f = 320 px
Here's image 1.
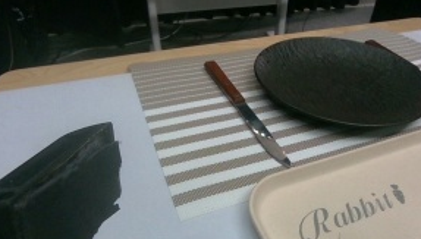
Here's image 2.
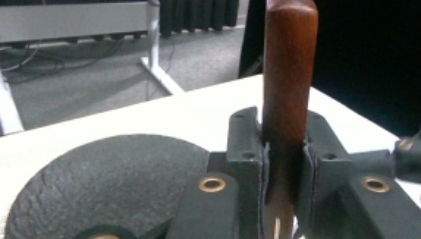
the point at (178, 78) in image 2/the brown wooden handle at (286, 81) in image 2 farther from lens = The point at (178, 78) in image 2.
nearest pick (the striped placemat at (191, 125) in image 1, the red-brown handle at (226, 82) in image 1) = The striped placemat.
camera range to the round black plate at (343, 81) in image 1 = 380 millimetres.
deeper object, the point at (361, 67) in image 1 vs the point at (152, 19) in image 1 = The point at (152, 19) in image 1.
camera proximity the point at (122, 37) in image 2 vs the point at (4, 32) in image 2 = The point at (4, 32) in image 2.
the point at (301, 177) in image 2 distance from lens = 85 millimetres.
